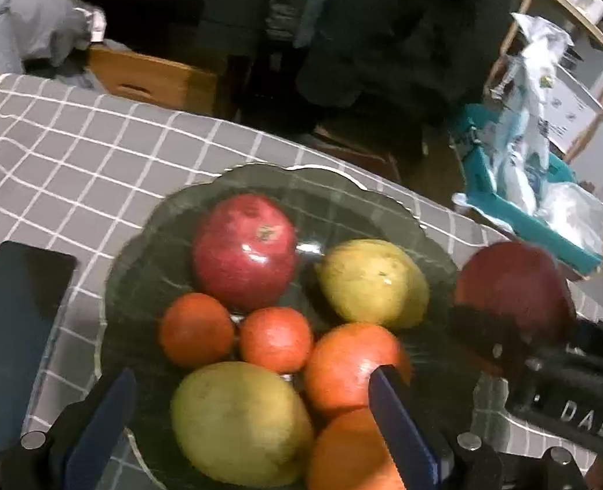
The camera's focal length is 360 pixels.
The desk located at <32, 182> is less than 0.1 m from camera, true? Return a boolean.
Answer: false
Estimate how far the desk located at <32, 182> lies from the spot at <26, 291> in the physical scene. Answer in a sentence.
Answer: Measured point to point, the spot at <26, 291> and the desk located at <32, 182> are 0.109 m apart.
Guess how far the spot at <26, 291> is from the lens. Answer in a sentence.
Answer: In camera coordinates, the spot at <26, 291> has a depth of 0.191 m.
